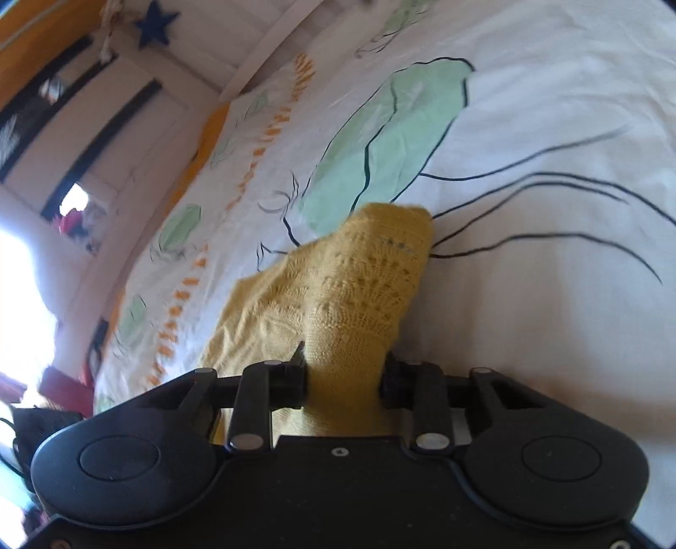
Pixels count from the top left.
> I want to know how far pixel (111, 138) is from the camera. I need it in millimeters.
869
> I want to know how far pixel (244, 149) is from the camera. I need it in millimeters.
765
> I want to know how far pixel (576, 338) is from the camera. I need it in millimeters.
83
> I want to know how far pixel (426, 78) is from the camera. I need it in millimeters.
273
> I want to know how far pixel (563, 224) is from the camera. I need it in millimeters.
105
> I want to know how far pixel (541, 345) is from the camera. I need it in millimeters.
94
